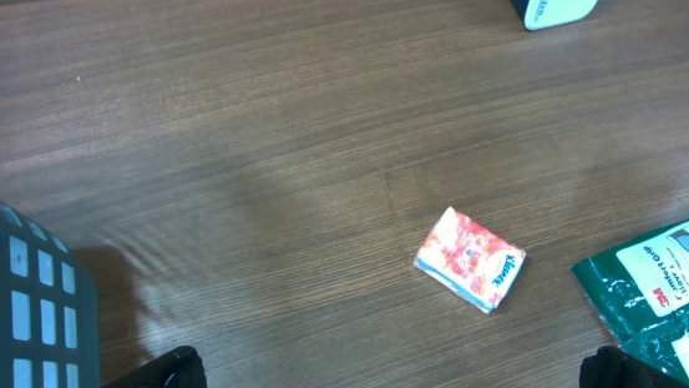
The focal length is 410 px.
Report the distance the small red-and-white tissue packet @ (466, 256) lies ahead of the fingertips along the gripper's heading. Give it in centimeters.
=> 20.3
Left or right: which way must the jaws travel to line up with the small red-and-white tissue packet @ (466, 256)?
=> right
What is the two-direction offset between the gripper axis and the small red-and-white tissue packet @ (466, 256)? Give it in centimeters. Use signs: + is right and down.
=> 5.2, 8.9
